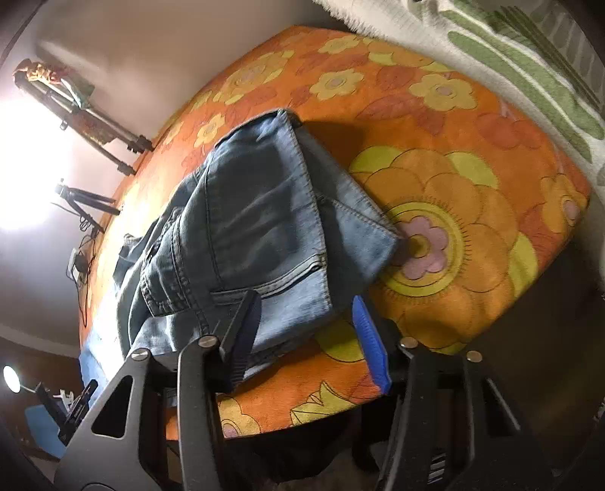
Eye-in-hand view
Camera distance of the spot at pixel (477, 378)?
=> Approx. 5.0 cm.
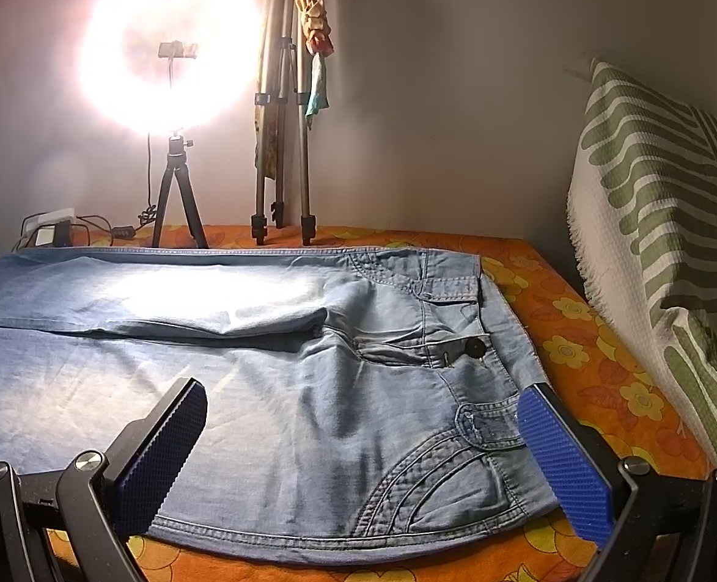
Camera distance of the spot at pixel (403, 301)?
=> Approx. 47.3 cm.
